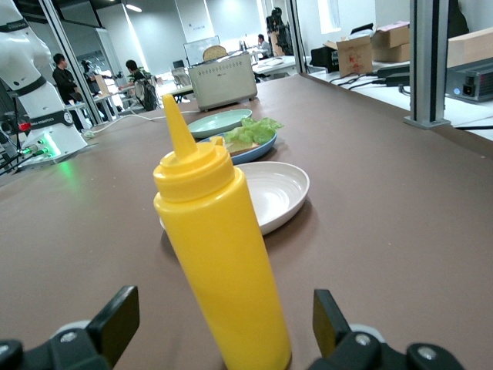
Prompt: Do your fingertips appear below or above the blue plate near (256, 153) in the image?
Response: below

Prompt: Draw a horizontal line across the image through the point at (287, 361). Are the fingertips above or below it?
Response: above

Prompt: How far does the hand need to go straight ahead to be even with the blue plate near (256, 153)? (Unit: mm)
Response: 389

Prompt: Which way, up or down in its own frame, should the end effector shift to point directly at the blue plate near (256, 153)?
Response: up

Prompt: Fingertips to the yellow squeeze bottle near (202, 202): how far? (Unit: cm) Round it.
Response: 6

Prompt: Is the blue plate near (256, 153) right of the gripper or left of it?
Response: right

